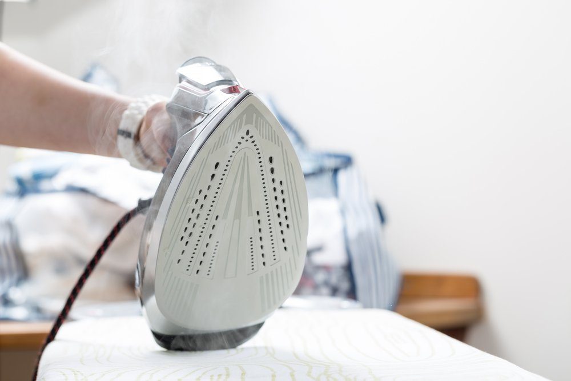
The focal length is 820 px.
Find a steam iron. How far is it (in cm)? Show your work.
Position in the image: (220, 217)
Opposite edges: (209, 347), (229, 71)
Apparent size = √((229 − 209)² + (347 − 71)²) = 277 px
Actual size ≈ 27.0 cm
Depth = focal length × actual size / apparent size = 820 × 27.0 / 277 = 79.9 cm
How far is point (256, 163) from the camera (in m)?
0.784
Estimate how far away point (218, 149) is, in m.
0.763
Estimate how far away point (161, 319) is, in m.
0.814
